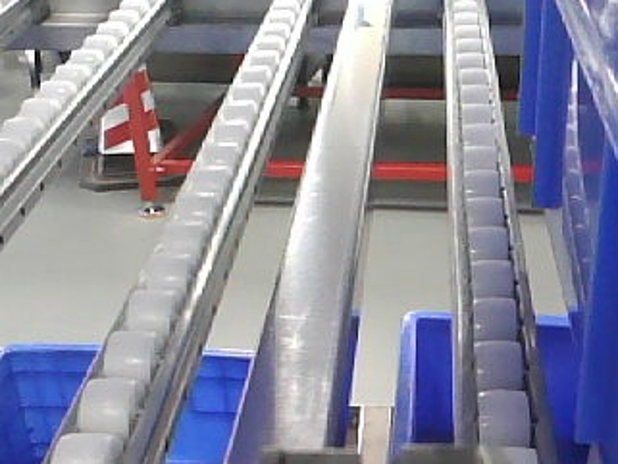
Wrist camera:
> If I'm looking through this camera, how far away is point (206,6), in centimetres? Reply in plain English.
The distance from the camera to point (206,6) is 107.3 cm.
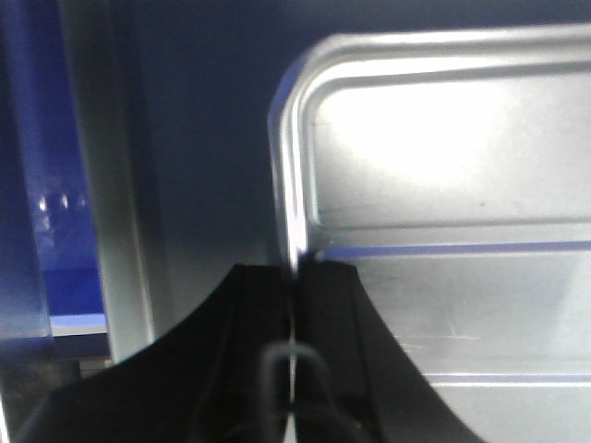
> If I'm looking through this camera, how far away is point (576,393), in centimetres? Reply in plain English.
The distance from the camera to point (576,393) is 14.3 cm.
